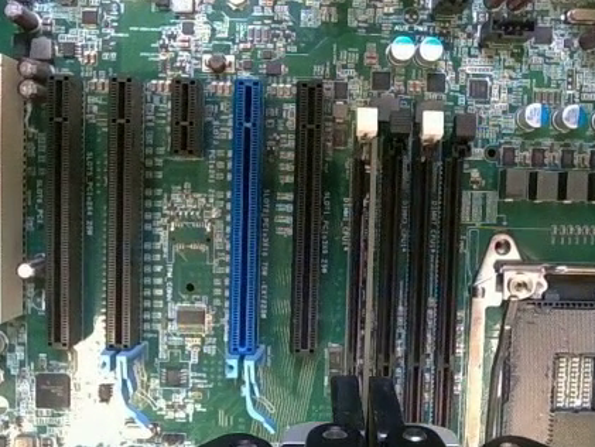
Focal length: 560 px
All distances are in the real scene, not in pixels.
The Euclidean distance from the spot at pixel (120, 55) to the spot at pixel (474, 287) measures 14.4 centimetres.
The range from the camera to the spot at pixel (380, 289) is 19.0 centimetres.
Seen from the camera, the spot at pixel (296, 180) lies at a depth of 18.7 centimetres.
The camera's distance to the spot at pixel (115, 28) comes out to 19.0 centimetres.
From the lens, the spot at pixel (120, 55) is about 19.1 centimetres away.
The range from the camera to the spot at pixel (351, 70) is 18.9 centimetres.
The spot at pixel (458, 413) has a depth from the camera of 19.1 centimetres.
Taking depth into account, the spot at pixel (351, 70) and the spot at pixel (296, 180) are 4.2 centimetres apart.
